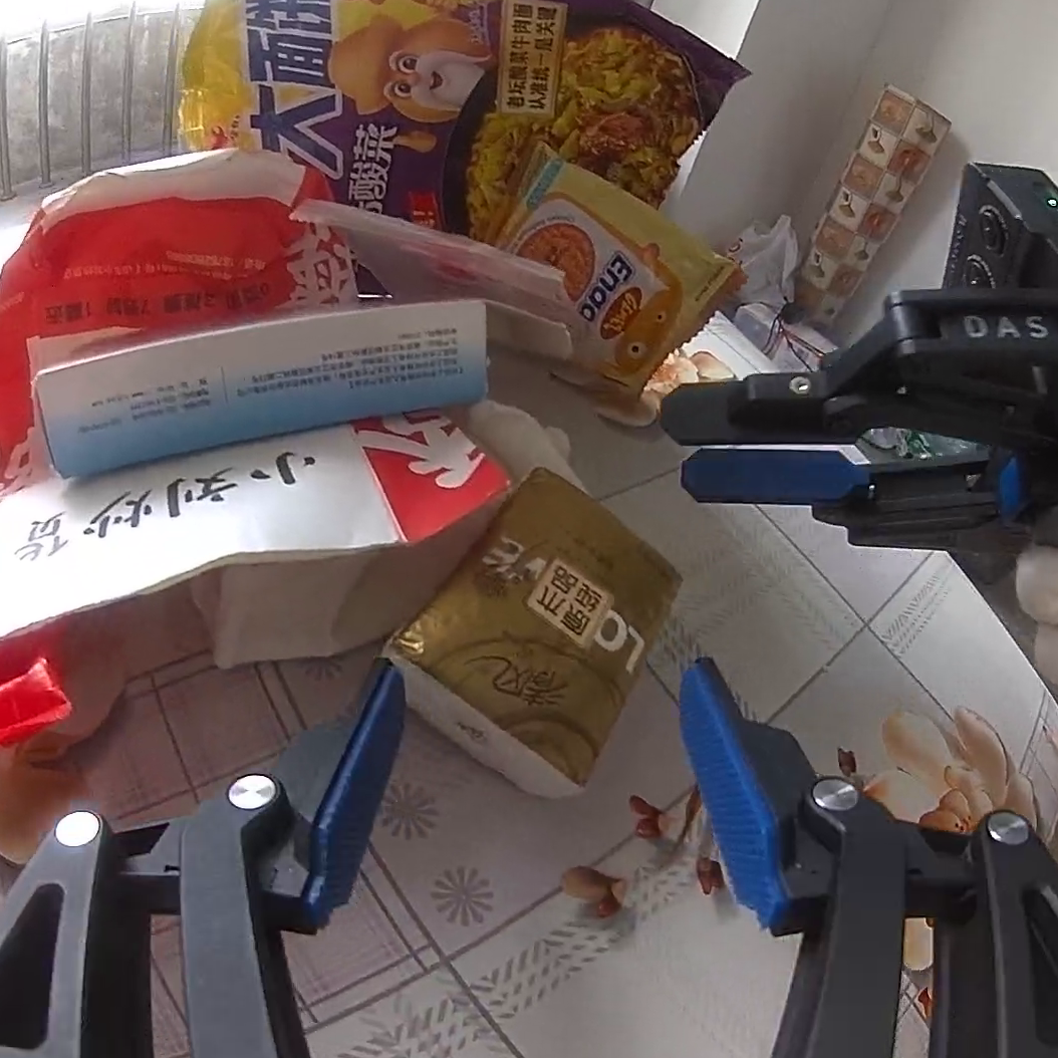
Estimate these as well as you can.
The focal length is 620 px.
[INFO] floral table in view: Yes
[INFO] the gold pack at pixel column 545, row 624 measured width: 7.2 centimetres
